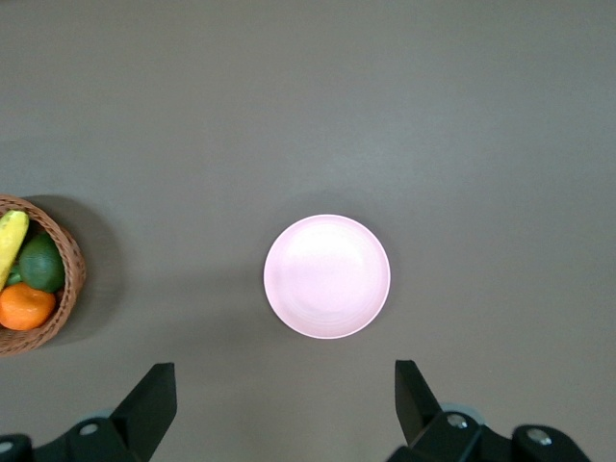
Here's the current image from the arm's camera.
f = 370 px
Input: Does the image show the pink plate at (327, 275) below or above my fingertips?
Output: above
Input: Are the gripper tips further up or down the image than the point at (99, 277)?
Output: down
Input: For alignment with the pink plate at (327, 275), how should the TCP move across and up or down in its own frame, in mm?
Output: 43 mm to the right, 60 mm down
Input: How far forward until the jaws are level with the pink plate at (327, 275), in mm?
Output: 432 mm
